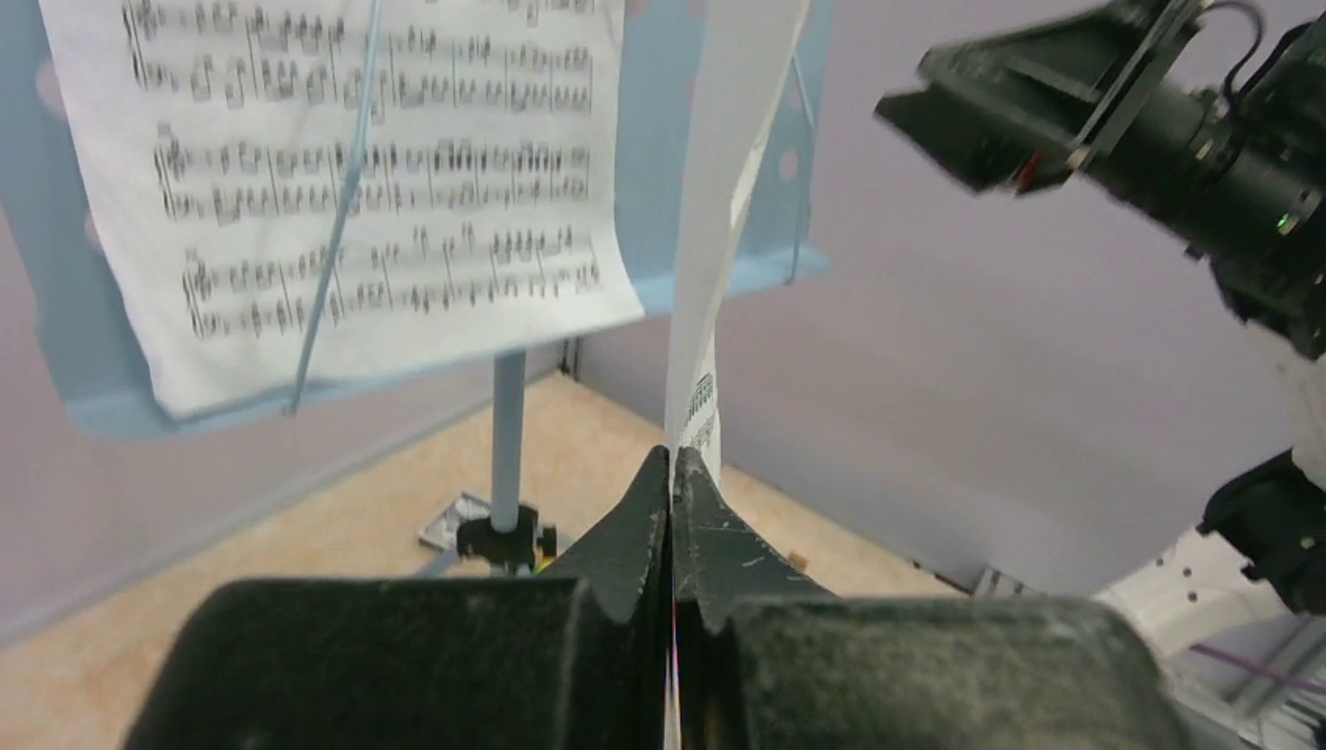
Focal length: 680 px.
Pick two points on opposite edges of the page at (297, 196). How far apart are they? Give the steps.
Real span ~ 20.7 cm
Edge pixels: (91, 209), (613, 178)
Apparent span = sqrt((613 - 91)**2 + (209 - 178)**2) = 523 px
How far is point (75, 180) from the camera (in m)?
0.208
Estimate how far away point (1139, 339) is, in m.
0.709
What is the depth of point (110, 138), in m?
0.210
